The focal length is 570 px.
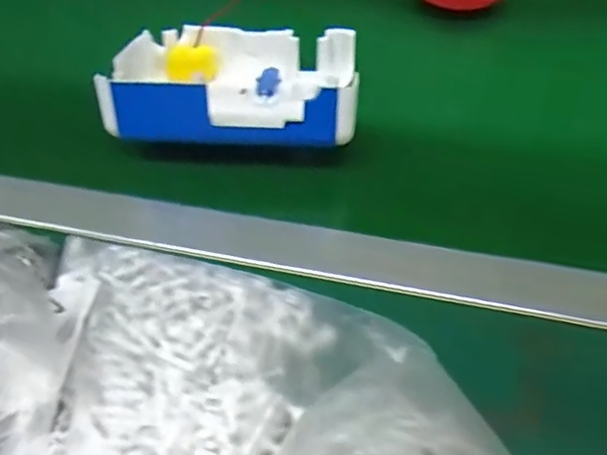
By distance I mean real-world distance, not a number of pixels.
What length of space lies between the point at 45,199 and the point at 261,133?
1.028 ft

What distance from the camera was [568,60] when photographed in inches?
22.91

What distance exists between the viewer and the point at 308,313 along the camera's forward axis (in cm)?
34.8

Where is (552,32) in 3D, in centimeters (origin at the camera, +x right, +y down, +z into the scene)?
(24.9, -19.5, 58.8)

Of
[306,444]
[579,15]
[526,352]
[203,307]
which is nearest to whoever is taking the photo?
[306,444]

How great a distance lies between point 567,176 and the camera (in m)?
0.585

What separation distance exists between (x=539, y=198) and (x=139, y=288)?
430 millimetres

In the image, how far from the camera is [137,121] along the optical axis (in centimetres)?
39.8

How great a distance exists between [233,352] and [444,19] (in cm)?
44.3

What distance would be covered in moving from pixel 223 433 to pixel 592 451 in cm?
21.2

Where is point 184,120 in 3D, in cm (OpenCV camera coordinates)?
(-8.3, -7.4, 39.7)

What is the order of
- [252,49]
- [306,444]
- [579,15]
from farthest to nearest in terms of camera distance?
[579,15]
[252,49]
[306,444]

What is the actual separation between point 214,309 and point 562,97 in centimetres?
43.8

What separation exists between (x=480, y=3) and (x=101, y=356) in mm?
457

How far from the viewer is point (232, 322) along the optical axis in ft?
1.087

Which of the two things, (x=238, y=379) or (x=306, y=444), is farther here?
(x=238, y=379)

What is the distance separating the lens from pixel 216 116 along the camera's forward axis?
1.460 ft

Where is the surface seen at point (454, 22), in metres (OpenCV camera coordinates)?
(0.157, -0.213, 0.605)

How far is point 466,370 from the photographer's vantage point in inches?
14.87

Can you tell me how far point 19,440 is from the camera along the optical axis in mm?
269

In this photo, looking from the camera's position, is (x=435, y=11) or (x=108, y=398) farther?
(x=435, y=11)

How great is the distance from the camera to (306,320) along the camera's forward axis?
0.345 meters

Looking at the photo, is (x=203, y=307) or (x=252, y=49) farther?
(x=252, y=49)
